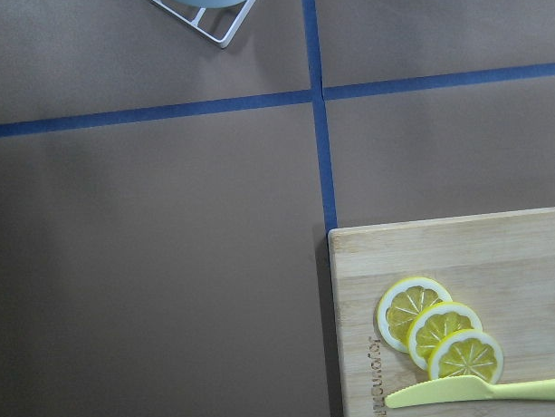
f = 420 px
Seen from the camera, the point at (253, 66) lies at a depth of 330 mm.
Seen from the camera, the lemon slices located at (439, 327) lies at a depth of 318 mm.
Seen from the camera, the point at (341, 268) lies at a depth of 324 mm.
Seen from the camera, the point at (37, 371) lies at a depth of 344 mm.
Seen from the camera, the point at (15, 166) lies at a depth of 335 mm.
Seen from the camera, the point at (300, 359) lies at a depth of 342 mm.
